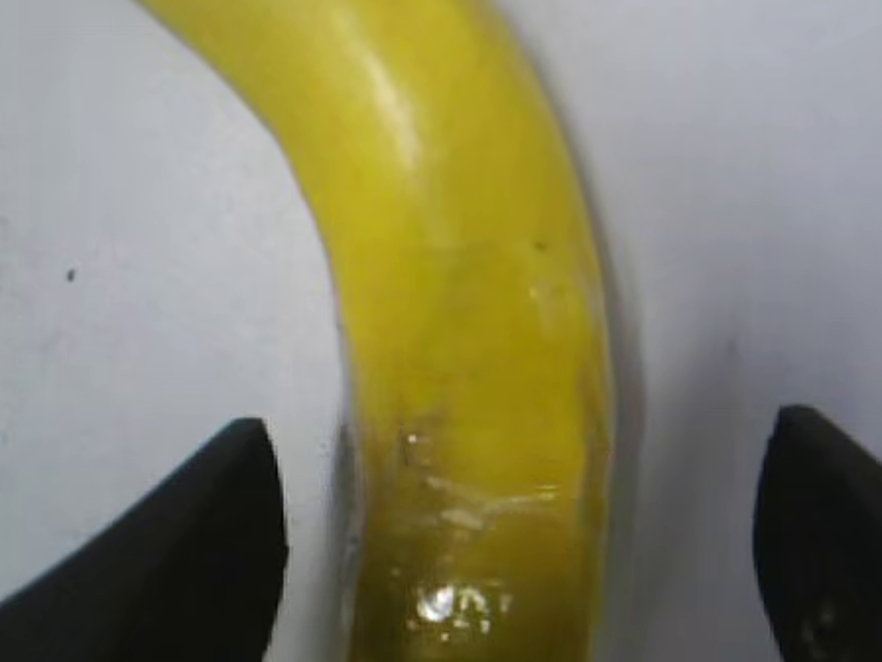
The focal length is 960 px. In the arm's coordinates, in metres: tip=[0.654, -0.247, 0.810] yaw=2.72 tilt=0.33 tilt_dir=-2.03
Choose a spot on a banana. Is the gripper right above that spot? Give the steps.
Banana: at (463, 310)
Where the gripper would land: (524, 498)
Error right in the image ≈ -0.007 m
Error up in the image ≈ 0.024 m
Image right, in the arm's axes = (cos(yaw), sin(yaw)) = (cos(2.72), sin(2.72)) = (-0.912, 0.409)
Image up, in the arm's axes = (-sin(yaw), cos(yaw)) = (-0.409, -0.912)
Move = error right · image right + error up · image up = -0.007 · (-0.912, 0.409) + 0.024 · (-0.409, -0.912) = (-0.003, -0.025) m
New position = tip + move = (0.654, -0.247) + (-0.003, -0.025) = (0.651, -0.272) m
Length of the move = √((-0.003)² + (-0.025)²) = 0.025 m
Lined up (within 0.02 m)? 0.025 ≥ 0.02, so no
